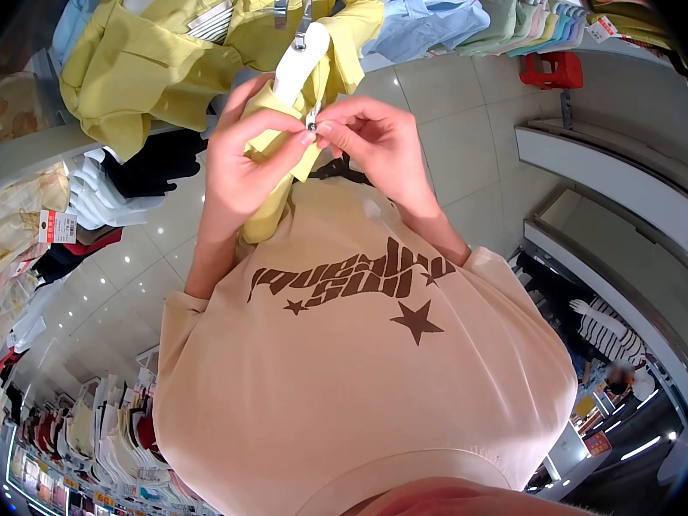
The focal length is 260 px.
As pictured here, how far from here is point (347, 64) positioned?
0.240 meters

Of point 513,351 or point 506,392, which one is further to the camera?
point 513,351

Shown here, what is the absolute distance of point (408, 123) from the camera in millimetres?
221

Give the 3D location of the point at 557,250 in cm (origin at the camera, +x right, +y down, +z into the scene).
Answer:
(213.5, -8.3, 198.8)

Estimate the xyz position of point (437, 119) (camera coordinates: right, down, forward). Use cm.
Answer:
(60.0, -88.0, 143.6)

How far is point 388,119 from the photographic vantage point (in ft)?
0.727

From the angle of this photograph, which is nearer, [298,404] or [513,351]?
[298,404]

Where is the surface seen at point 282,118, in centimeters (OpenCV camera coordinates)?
(-5.4, -12.6, 20.9)

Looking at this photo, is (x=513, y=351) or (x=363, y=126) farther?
(x=363, y=126)

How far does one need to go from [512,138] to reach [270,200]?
6.997 ft

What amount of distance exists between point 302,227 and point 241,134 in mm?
146

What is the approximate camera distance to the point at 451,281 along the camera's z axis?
266 mm

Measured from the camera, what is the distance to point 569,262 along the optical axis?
1.843m

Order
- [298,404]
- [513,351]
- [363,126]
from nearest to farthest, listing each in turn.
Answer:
[298,404], [513,351], [363,126]

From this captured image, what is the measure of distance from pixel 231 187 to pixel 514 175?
2270 mm

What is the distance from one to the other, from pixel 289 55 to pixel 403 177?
159 millimetres

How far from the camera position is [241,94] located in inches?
8.04

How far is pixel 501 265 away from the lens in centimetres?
37.3

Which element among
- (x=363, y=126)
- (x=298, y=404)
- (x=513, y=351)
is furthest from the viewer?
(x=363, y=126)

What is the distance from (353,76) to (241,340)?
31.0 cm

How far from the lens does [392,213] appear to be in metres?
0.359

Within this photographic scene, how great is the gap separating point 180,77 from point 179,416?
47.3 centimetres

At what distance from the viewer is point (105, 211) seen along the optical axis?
1.677 feet
